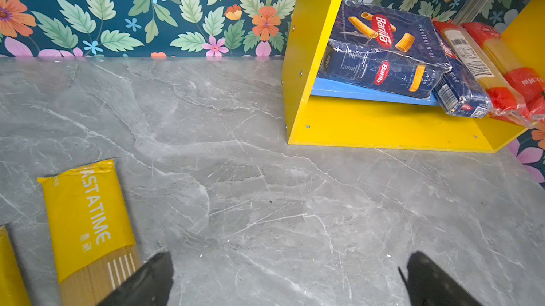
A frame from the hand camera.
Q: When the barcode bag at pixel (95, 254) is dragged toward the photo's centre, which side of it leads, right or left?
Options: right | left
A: right
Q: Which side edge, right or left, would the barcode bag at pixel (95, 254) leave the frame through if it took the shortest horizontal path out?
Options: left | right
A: left
